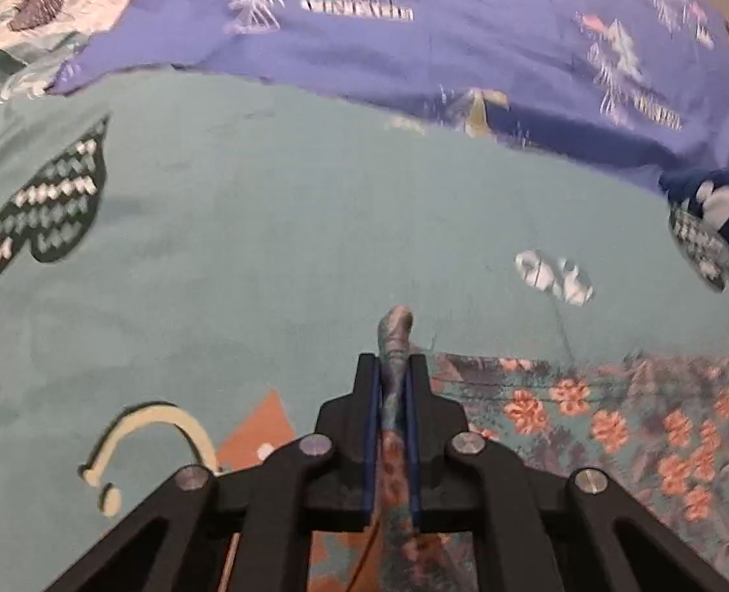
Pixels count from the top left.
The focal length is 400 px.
whether point (x=112, y=290) is farther from the viewer than point (x=421, y=69) Answer: no
Please determine whether point (x=363, y=545) is closer to the camera than point (x=686, y=227). Answer: yes
If I'm looking through this camera, how far away is point (x=437, y=38), in cm? Answer: I'd estimate 45.9 centimetres.
How far off is point (x=649, y=405) from whoever took this picture, in cm? Answer: 13.7 centimetres from the camera.
Point (x=506, y=322) is how far from the camera, in cm? Answer: That's 16.9 centimetres.
how far away is point (x=437, y=38) from point (x=649, y=405)
I need it in cm. Answer: My estimate is 51.5 centimetres.
